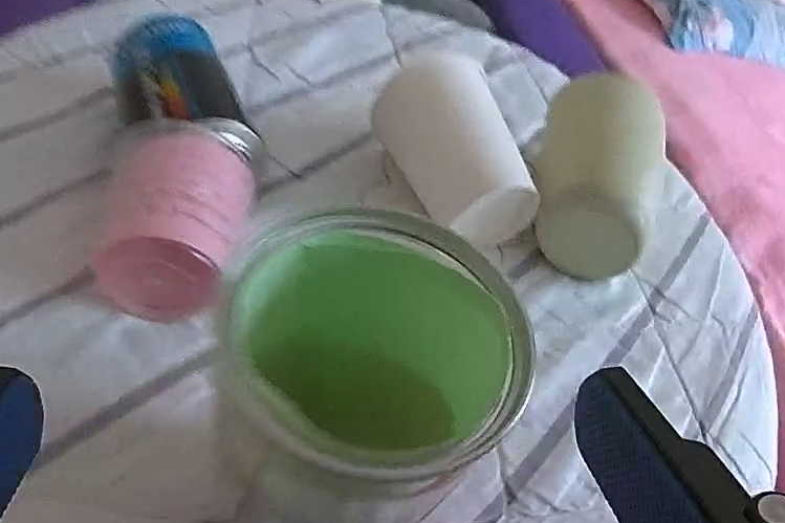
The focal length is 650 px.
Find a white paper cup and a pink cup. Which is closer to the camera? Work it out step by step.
White paper cup: at (437, 120), depth ≈ 32.0 cm
Pink cup: at (181, 191), depth ≈ 26.6 cm
Comparison: 26.6 < 32.0
Closer to the camera: pink cup
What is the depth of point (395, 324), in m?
0.15
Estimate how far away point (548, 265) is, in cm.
32.6
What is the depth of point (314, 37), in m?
0.49
